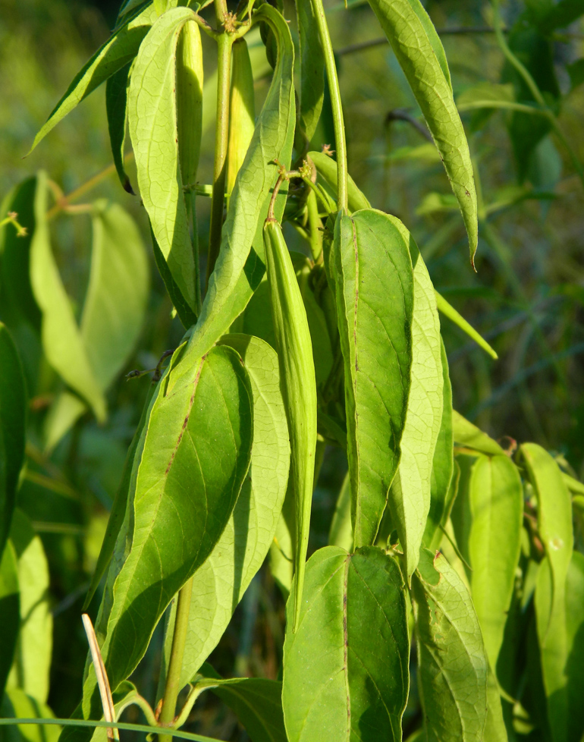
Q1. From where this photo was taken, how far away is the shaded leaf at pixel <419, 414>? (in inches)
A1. It's 6.5 inches away.

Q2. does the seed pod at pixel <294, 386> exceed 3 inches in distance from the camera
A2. Yes

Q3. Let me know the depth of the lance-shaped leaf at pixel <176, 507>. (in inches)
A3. Maybe 6.5 inches.

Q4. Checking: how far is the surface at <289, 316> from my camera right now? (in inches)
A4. Close to 6.1 inches.

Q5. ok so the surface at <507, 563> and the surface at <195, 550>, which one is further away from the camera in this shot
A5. The surface at <507, 563> is further.

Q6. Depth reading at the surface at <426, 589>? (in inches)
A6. The camera is 7.1 inches from the surface at <426, 589>.

